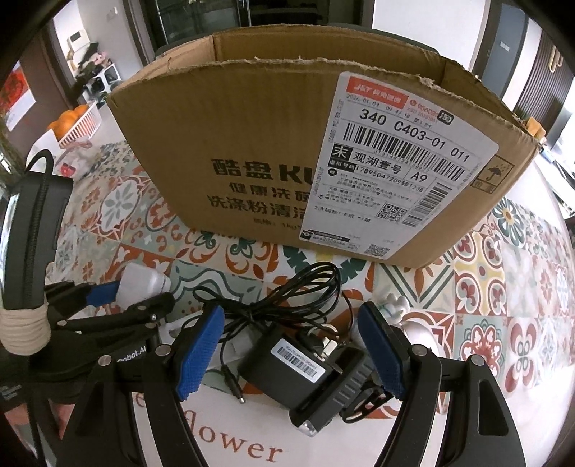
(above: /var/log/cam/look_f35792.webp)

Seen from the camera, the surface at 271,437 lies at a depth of 5 in.
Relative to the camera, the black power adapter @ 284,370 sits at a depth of 5 in.
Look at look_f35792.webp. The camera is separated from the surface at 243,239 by 8 in.
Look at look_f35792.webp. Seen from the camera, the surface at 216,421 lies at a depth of 5 in.
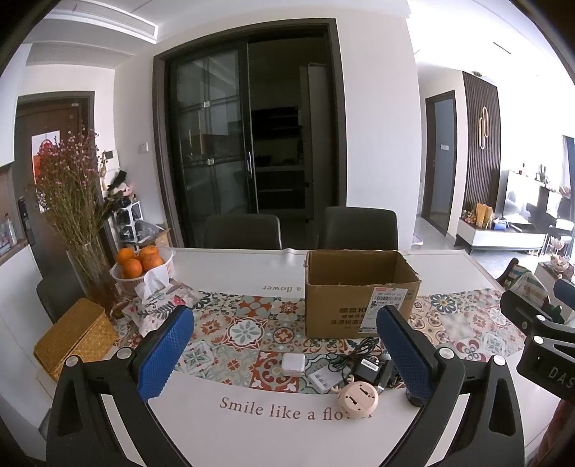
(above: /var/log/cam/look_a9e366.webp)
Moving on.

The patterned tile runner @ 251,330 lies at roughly 20 in from the camera.
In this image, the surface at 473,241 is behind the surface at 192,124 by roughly 13 in.
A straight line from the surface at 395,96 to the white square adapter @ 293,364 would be 69 in long.
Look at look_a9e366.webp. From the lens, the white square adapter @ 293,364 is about 15 in away.
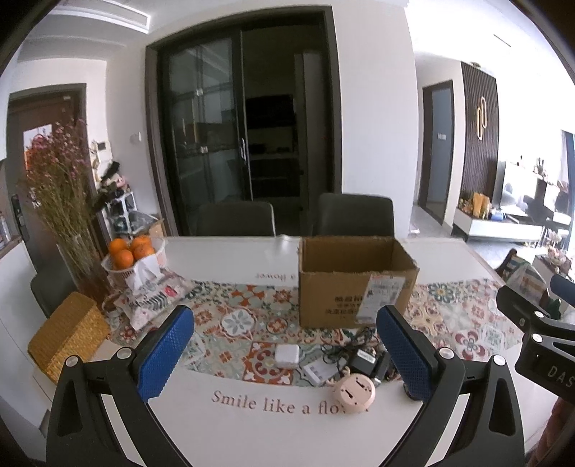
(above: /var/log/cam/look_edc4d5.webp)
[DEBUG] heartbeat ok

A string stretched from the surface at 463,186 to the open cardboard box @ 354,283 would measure 112 in.
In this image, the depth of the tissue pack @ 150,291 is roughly 19 in.
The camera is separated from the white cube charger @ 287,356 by 15 in.
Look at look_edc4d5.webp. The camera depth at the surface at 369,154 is 56 in.
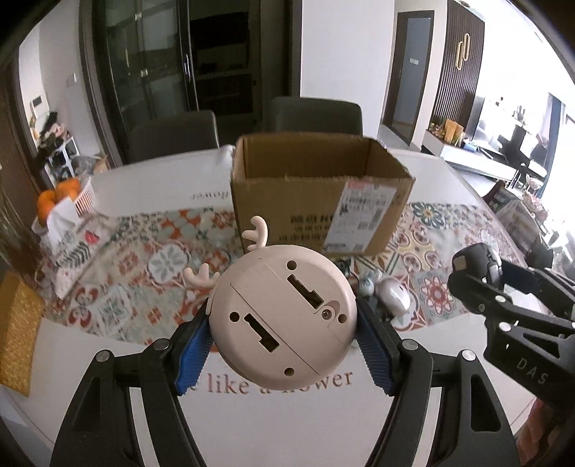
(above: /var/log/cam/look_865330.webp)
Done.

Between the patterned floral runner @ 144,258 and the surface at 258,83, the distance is 61 in.
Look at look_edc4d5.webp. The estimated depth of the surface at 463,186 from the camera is 82 in.
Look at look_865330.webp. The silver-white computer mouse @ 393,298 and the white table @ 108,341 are 18 in apart.
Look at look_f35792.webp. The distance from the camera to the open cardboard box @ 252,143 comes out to 4 in.
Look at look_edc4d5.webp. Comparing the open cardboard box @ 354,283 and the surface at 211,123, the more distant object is the surface at 211,123.
